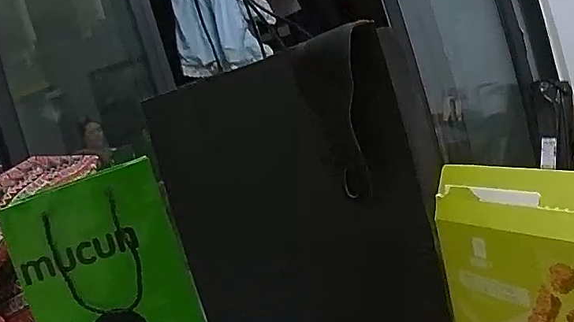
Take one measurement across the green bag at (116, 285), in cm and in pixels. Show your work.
True size ≈ 17.6 cm
Edges: (33, 317), (185, 260)
Apparent size = √((185 − 33)² + (317 − 260)²) = 162 px
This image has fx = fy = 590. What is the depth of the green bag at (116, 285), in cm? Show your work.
Distance = focal length × true size / apparent size = 590 × 17.6 / 162 = 64.1 cm
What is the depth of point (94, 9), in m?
2.04
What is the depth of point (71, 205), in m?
0.59
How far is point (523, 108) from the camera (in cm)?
247.8
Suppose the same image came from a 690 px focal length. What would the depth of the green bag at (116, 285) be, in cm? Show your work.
Distance = focal length × true size / apparent size = 690 × 17.6 / 162 = 75.0 cm
